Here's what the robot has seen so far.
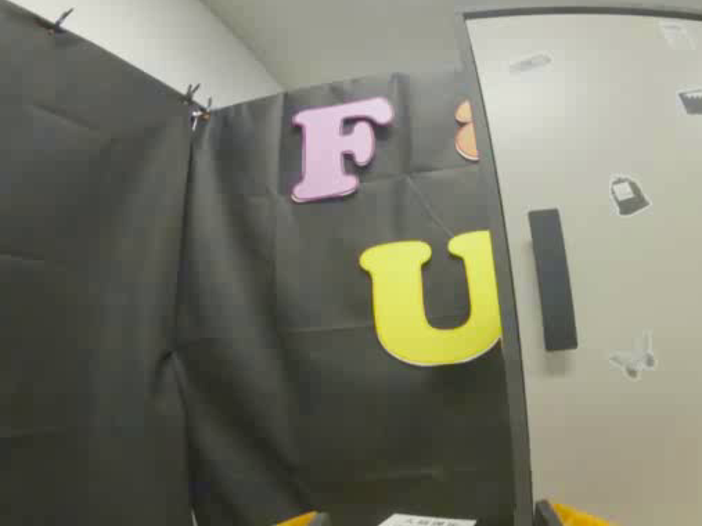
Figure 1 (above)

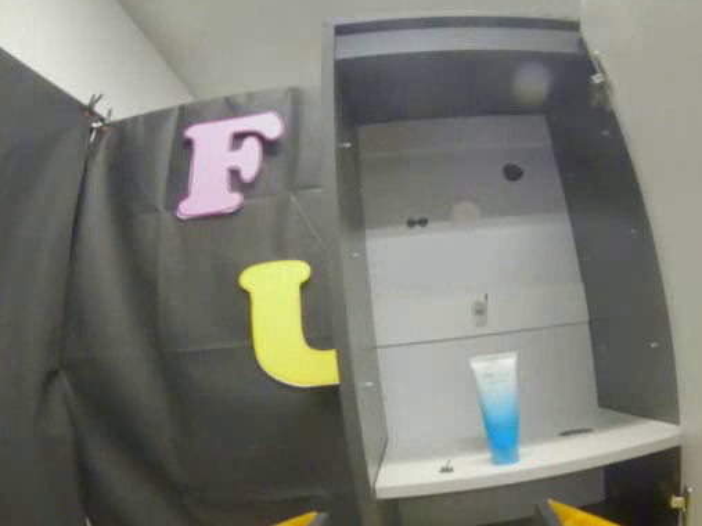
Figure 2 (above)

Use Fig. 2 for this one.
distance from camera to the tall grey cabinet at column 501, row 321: 72 cm.
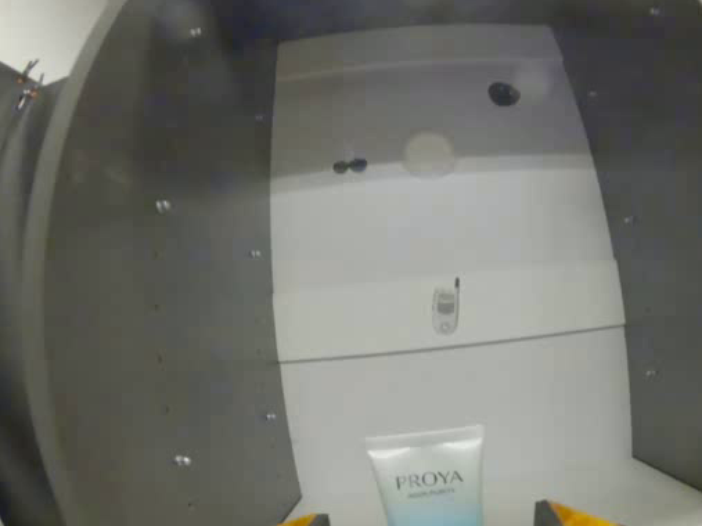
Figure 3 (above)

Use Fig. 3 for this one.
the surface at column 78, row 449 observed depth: 15 cm.
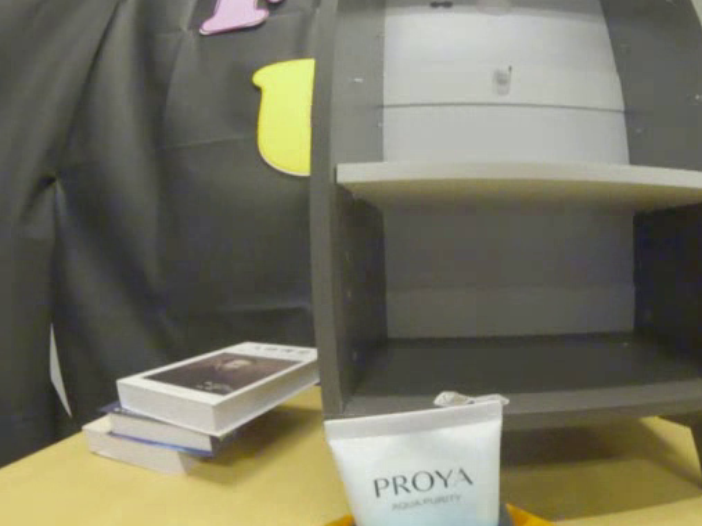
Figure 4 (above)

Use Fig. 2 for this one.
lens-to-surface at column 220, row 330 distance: 101 cm.
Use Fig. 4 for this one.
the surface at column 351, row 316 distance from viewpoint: 15 cm.
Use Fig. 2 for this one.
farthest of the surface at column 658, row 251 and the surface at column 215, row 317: The surface at column 215, row 317.
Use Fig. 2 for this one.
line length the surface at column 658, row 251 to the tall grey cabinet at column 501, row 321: 33 cm.
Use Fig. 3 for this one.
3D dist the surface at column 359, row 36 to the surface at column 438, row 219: 33 cm.
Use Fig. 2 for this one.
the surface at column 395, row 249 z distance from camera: 79 cm.
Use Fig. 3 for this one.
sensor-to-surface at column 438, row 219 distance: 47 cm.
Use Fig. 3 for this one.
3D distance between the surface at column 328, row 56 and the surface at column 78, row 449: 58 cm.
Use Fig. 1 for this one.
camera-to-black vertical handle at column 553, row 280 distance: 37 cm.
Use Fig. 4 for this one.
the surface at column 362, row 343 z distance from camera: 16 cm.
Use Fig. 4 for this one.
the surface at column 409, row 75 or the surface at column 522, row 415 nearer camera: The surface at column 522, row 415.
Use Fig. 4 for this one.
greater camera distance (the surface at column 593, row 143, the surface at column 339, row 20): The surface at column 593, row 143.
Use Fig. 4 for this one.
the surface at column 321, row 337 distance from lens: 13 cm.
